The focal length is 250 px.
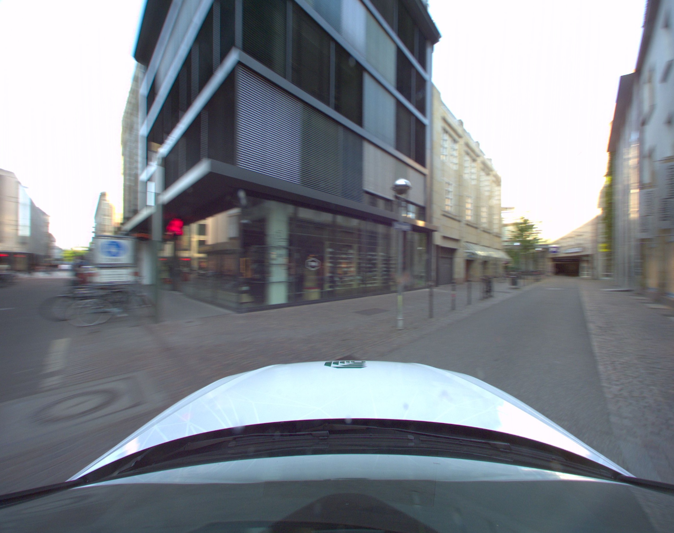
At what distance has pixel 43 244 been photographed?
247ft

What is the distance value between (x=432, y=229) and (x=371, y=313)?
1089 centimetres

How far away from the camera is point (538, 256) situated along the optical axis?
165ft

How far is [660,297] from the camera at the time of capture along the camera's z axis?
10.6 m

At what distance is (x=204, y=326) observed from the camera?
6.10m

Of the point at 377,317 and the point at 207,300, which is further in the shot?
the point at 207,300

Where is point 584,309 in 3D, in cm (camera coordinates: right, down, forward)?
(846, 152, 878)

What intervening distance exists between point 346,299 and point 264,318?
4451 mm

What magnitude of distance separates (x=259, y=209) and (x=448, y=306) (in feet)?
26.6

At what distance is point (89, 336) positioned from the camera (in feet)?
17.3

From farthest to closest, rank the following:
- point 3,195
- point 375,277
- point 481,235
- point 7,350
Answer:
point 3,195 > point 481,235 > point 375,277 > point 7,350

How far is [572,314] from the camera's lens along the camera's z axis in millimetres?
7827

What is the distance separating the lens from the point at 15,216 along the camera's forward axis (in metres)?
44.5

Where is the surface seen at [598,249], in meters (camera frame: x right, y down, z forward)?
(31.74, -1.90, 31.20)

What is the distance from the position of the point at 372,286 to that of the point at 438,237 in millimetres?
6828

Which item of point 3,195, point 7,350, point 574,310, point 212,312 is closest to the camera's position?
point 7,350

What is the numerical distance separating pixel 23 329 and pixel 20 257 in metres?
68.7

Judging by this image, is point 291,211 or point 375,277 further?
point 375,277

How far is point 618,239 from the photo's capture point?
894 inches

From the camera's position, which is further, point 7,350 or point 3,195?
point 3,195

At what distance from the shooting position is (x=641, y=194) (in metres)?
11.3

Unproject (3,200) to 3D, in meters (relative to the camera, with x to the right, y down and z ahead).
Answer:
(-57.83, -10.82, 43.10)

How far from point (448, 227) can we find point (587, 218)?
28.0 m
